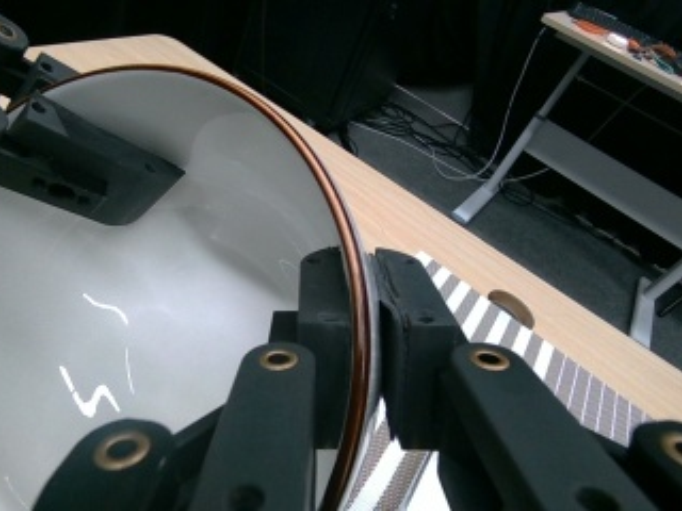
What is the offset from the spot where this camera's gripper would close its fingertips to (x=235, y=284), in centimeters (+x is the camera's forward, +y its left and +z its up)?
(1.4, 3.2, -0.2)

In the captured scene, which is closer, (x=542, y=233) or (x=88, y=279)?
(x=88, y=279)

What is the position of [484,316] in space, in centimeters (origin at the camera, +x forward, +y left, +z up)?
(43.0, -13.1, -5.5)

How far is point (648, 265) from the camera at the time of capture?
216.7 centimetres

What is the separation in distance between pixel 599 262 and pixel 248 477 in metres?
2.303

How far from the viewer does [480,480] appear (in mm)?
62

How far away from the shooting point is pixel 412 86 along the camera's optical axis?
7.632 ft

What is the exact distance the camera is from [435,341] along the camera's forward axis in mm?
70

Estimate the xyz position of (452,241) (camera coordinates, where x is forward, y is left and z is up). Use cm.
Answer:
(50.2, -11.9, 1.5)

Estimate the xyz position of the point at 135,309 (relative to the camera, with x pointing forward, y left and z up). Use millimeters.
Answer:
(127, 58, -15)

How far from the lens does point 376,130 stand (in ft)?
7.102

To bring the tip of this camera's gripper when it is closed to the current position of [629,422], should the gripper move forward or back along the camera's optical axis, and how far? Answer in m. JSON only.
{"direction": "forward", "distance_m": 0.288}

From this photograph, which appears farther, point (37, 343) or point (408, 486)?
point (408, 486)

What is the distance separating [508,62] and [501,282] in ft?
5.775

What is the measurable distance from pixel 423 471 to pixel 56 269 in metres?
0.252

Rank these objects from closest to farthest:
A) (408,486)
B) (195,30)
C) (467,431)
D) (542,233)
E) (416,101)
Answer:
(467,431), (408,486), (195,30), (542,233), (416,101)

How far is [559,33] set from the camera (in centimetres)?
137.9

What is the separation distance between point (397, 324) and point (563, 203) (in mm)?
2427

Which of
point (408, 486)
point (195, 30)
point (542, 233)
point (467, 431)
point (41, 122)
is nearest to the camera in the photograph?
point (467, 431)

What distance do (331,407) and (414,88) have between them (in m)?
2.446

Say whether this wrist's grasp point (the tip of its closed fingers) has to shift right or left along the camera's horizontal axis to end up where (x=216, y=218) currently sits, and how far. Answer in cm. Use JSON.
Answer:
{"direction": "left", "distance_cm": 3.5}

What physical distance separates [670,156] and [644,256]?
1.885ft

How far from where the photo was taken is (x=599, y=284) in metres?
1.924

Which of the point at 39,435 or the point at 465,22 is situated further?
the point at 465,22

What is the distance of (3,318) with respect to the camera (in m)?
0.112

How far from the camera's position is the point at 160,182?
0.104 m

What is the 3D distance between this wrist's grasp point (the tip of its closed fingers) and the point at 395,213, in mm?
393
